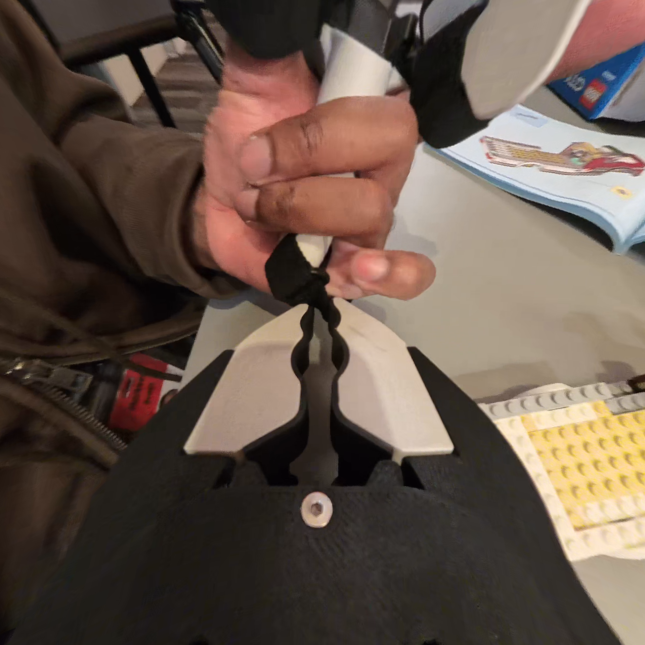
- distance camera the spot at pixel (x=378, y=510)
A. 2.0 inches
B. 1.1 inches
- A. 2.0 inches
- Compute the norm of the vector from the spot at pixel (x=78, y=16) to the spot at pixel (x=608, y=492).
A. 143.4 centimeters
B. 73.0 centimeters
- B. 73.0 centimeters
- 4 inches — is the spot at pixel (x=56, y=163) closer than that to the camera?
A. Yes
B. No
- B. No
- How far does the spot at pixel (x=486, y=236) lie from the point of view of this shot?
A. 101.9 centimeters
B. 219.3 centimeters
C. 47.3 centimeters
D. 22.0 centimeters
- D. 22.0 centimeters
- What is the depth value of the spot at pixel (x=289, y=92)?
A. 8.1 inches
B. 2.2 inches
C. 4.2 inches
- C. 4.2 inches
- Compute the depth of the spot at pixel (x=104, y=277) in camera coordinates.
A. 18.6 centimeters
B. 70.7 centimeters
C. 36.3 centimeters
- A. 18.6 centimeters
